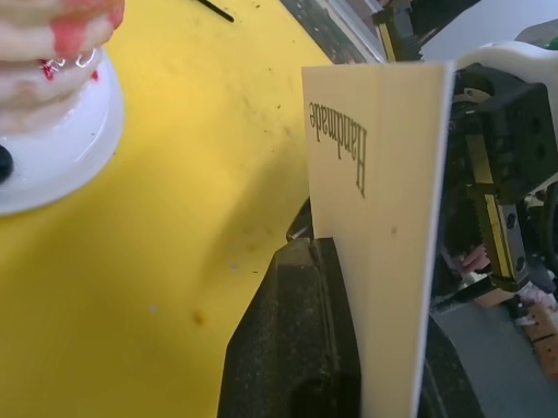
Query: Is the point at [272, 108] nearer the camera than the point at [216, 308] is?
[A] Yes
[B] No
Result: [B] No
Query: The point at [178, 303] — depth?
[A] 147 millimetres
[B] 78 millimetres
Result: [A] 147 millimetres
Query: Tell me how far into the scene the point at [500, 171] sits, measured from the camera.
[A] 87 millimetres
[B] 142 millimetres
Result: [B] 142 millimetres
